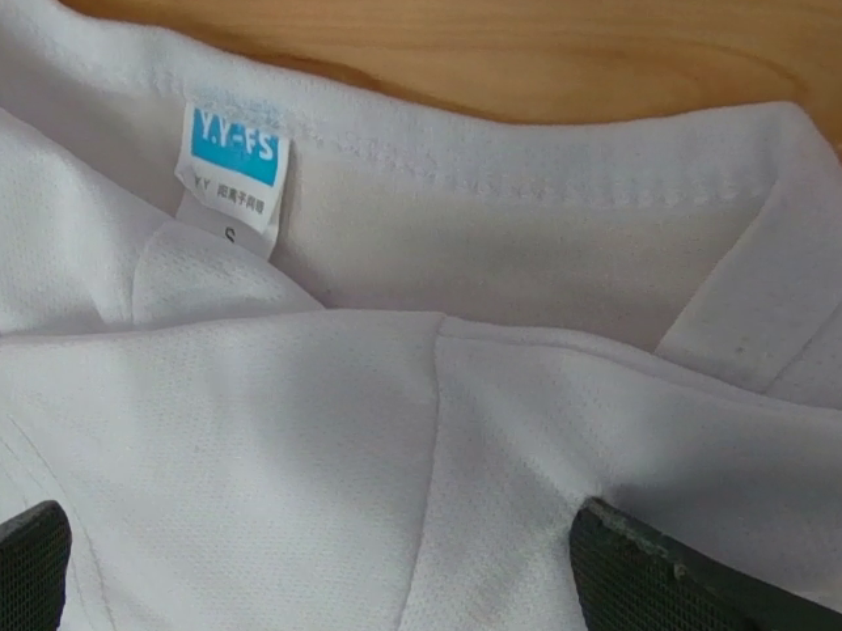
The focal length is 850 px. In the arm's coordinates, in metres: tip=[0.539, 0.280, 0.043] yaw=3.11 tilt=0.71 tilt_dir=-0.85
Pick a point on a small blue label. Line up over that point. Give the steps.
Small blue label: pixel (235, 153)
Going straight down, the gripper lands at: (354, 475)
Offset right in the image ≈ -0.029 m
Offset up in the image ≈ 0.056 m
Image right, in the arm's axes = (cos(yaw), sin(yaw)) = (cos(3.11), sin(3.11)) = (-1.000, 0.032)
Image up, in the arm's axes = (-sin(yaw), cos(yaw)) = (-0.032, -1.000)
Move = offset right × image right + offset up × image up = -0.029 × (-1.000, 0.032) + 0.056 × (-0.032, -1.000) = (0.027, -0.057) m
New position = tip + move = (0.539, 0.280) + (0.027, -0.057) = (0.566, 0.223) m
Length of the move = √(0.027² + (-0.057)²) = 0.063 m
Lined up before moving (within 0.02 m)? 0.063 ≥ 0.02, so no
